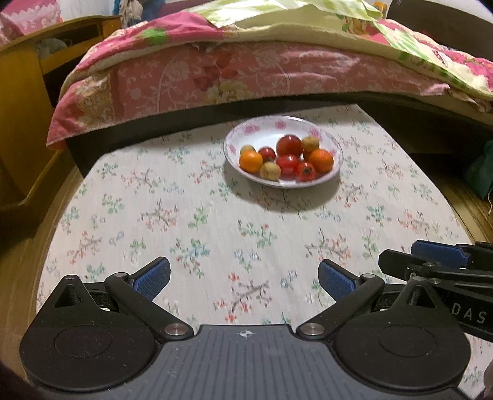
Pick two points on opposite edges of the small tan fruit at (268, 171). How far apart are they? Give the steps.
Actual size ~ 2.9 cm
Opposite edges: (259, 171), (280, 171)
Apparent size = 280 - 259 = 21 px
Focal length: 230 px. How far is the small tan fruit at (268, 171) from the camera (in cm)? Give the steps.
Depth = focal length * actual size / apparent size = 230 * 2.9 / 21 = 31.8 cm
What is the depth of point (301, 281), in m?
0.235
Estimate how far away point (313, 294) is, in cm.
22.4
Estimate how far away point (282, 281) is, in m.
0.235
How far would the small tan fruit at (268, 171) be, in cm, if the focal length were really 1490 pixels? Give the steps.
Depth = focal length * actual size / apparent size = 1490 * 2.9 / 21 = 205.8 cm
